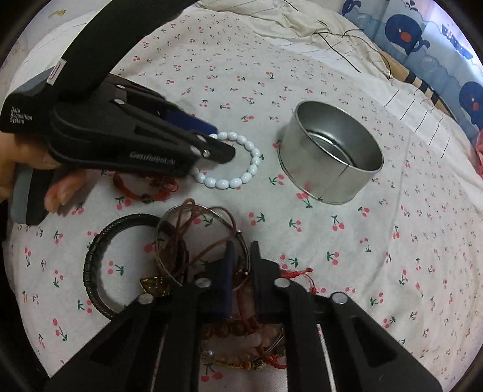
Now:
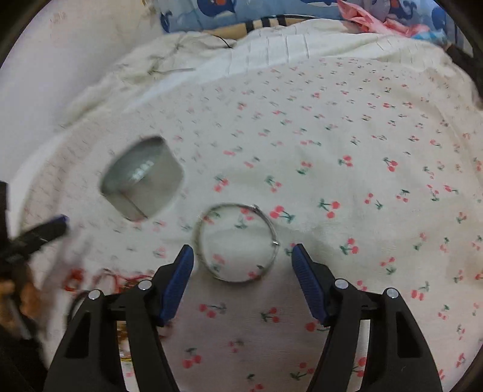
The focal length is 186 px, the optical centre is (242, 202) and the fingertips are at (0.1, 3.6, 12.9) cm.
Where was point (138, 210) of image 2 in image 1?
[323, 190]
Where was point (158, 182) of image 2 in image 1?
[353, 179]
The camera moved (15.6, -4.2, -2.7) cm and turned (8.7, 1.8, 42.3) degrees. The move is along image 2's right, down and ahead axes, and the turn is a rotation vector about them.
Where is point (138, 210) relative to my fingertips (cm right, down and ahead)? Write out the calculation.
In image 1: (323, 190)
Lens distortion: too large to triangulate
Depth ≈ 17.5 cm
Right of the camera ≈ -11.0 cm
Down from the camera ≈ 0.9 cm
From the fingertips = (right, down, depth) - fingertips = (-11.0, 0.9, 17.5) - (0.1, 3.6, 12.9) = (-11.1, -2.7, 4.6) cm
Between the fingers? no
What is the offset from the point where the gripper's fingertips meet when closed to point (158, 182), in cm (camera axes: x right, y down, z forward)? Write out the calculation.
In image 1: (353, 179)
Lens distortion: too large to triangulate
Depth ≈ 17.3 cm
Right of the camera ≈ -8.4 cm
Down from the camera ≈ -1.9 cm
From the fingertips = (right, down, depth) - fingertips = (-8.4, -1.9, 17.3) - (0.1, 3.6, 12.9) = (-8.5, -5.5, 4.4) cm
Between the fingers? no
